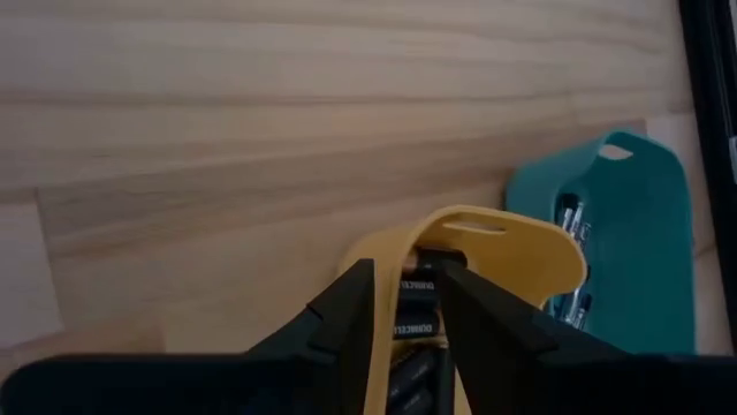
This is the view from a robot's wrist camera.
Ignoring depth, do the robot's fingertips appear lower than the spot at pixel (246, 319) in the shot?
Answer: No.
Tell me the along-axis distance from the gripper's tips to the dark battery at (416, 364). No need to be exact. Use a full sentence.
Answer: The dark battery at (416, 364) lies ahead of the gripper tips, along the gripper axis, by 39 millimetres.
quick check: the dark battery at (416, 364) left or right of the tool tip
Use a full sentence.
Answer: To center on the dark battery at (416, 364), the arm must translate right.
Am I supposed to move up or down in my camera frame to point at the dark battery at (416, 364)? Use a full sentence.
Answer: To aim directly at the dark battery at (416, 364), the end effector must shift, in its own camera frame, down.
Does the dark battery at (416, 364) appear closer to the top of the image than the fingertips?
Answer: No.
